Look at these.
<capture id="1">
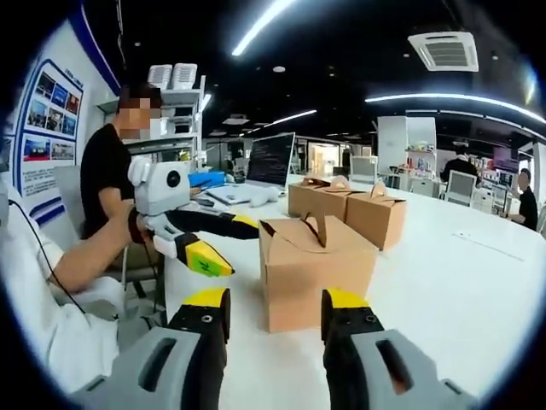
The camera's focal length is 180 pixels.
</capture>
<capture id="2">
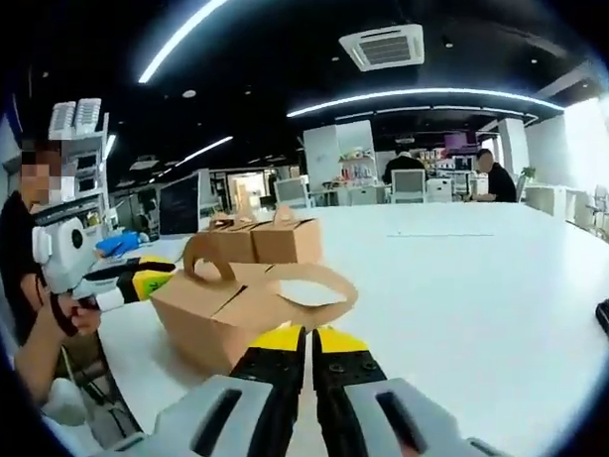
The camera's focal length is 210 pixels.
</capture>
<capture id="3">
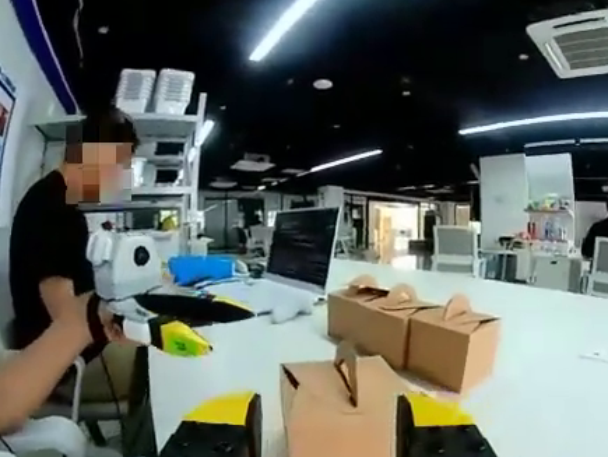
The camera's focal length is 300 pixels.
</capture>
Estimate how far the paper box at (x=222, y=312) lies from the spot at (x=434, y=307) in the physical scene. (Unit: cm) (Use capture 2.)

23

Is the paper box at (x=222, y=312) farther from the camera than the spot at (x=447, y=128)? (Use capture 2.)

no

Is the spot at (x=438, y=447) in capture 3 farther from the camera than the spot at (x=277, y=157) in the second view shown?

no

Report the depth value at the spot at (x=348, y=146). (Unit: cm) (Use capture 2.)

407

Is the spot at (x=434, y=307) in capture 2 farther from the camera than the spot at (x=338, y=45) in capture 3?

no

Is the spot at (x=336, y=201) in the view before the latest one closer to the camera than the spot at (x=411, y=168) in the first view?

no

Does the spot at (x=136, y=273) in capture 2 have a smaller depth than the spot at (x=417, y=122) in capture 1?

yes

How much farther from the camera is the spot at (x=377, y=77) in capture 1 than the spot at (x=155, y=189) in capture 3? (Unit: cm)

51

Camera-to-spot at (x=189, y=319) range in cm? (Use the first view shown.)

6

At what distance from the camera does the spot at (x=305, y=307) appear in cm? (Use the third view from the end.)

13

